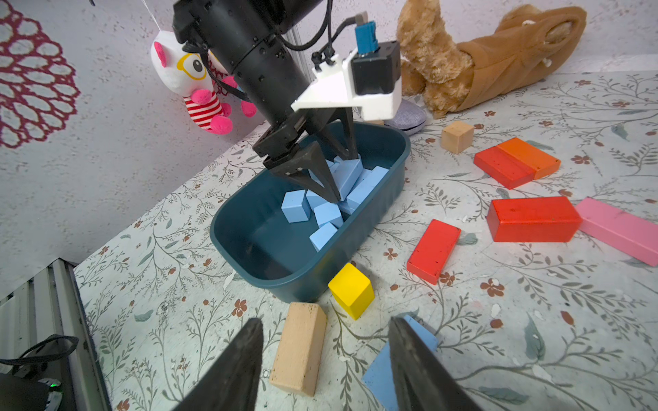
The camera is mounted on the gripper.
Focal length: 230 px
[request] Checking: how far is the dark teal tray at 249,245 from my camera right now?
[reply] about 311 mm
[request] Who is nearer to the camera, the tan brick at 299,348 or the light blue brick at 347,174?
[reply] the tan brick
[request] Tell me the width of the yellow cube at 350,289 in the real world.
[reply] about 40 mm
